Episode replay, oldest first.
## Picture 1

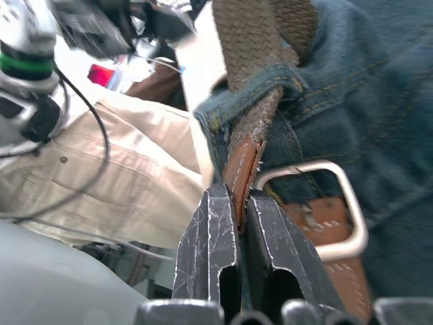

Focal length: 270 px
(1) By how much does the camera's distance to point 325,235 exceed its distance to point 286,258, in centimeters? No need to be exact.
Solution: 5
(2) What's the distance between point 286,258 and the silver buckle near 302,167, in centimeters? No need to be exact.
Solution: 7
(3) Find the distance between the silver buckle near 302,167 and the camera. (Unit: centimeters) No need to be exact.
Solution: 13
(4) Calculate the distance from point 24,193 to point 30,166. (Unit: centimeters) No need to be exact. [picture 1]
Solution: 5
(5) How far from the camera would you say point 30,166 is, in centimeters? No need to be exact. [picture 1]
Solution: 49
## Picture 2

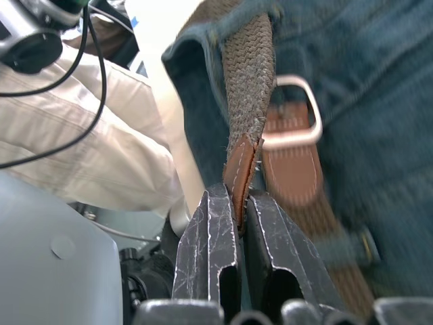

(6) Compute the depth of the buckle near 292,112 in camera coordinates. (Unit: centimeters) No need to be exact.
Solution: 15
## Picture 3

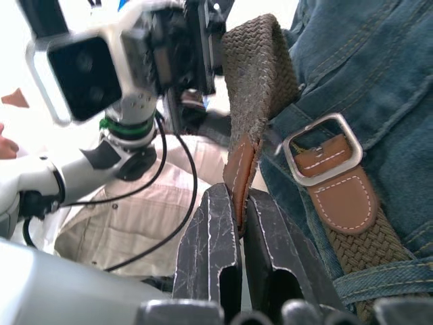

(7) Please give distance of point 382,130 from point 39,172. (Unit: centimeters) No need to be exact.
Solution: 31
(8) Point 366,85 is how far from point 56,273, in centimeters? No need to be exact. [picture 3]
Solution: 26
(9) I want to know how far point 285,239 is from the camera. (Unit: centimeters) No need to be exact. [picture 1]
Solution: 7
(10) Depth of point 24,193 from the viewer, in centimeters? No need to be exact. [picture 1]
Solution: 49
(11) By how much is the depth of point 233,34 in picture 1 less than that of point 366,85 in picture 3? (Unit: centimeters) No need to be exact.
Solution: 5
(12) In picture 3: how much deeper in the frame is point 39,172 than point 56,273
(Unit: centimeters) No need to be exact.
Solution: 9
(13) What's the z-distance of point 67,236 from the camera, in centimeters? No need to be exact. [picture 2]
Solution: 17
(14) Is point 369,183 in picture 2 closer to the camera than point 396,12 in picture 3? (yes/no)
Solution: yes
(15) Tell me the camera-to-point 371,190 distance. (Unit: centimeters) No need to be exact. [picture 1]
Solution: 11
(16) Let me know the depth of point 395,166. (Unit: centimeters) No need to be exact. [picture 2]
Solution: 12
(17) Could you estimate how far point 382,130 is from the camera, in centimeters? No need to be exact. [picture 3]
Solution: 15
